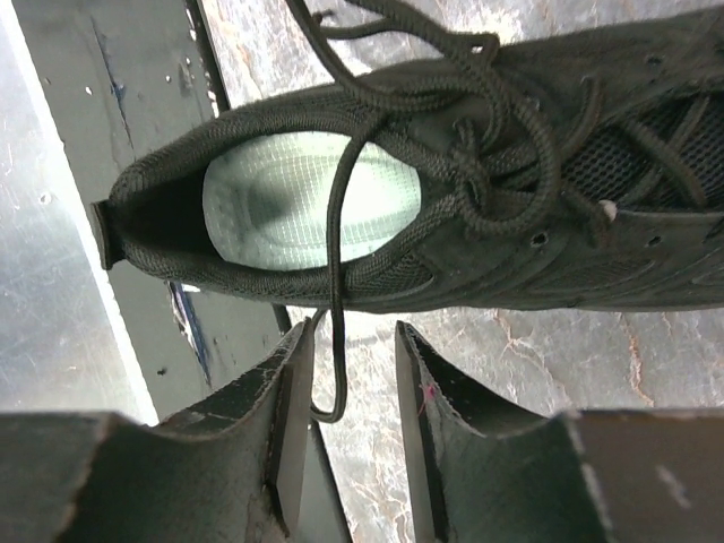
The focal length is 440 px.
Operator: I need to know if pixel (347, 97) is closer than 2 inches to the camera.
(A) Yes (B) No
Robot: B
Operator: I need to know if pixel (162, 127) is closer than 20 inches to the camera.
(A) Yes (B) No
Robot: A
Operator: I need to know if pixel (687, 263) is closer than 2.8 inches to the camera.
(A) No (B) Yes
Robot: A
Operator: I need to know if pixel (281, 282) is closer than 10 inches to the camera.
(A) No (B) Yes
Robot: B
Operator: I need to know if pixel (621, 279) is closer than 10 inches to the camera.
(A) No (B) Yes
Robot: B
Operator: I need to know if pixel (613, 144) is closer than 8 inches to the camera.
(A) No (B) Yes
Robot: B
